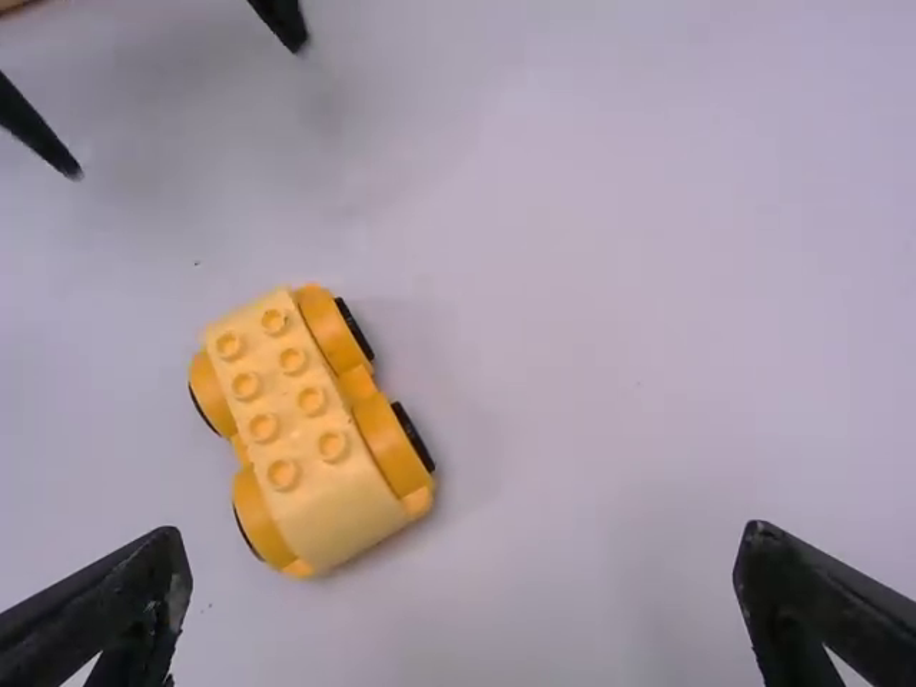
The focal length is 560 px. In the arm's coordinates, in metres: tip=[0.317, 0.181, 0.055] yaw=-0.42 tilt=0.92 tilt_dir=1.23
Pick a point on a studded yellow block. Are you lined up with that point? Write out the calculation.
Studded yellow block: pixel (335, 475)
Where the gripper would land if lowered straight down: (495, 590)
Offset right in the image ≈ -0.044 m
Offset up in the image ≈ 0.029 m
Image right, in the arm's axes = (cos(yaw), sin(yaw)) = (cos(-0.42), sin(-0.42)) = (0.913, -0.408)
Image up, in the arm's axes = (-sin(yaw), cos(yaw)) = (0.408, 0.913)
Move = offset right · image right + offset up · image up = -0.044 · (0.913, -0.408) + 0.029 · (0.408, 0.913) = (-0.028, 0.044) m
Goal = tip + move = (0.317, 0.181) + (-0.028, 0.044) = (0.289, 0.225) m
Length of the move = √((-0.028)² + 0.044²) = 0.052 m
Lined up (within 0.02 m)? 0.052 ≥ 0.02, so no
